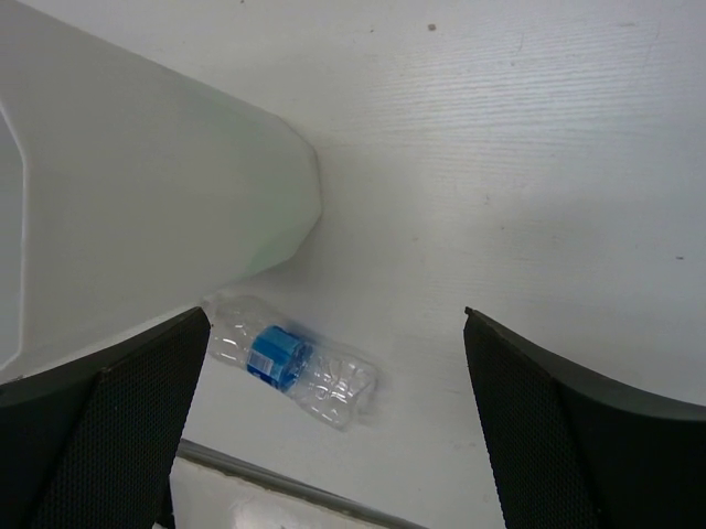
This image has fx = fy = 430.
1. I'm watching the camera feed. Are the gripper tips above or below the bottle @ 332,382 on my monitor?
above
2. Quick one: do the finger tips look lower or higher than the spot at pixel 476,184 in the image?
lower
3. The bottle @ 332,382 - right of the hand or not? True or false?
false
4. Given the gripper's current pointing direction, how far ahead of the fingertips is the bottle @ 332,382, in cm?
11.5 cm
